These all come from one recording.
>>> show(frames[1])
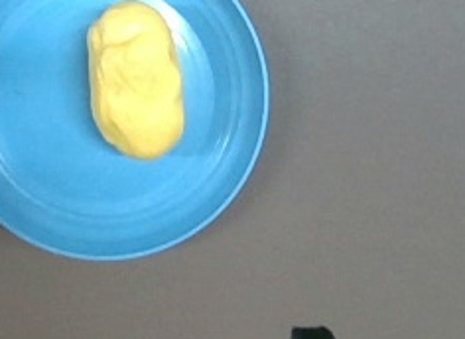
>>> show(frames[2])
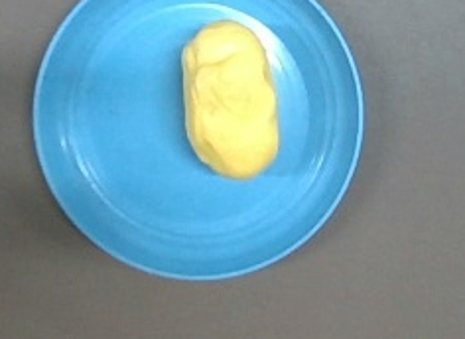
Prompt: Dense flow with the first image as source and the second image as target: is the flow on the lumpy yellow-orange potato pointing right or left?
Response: right

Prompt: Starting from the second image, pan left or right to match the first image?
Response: right

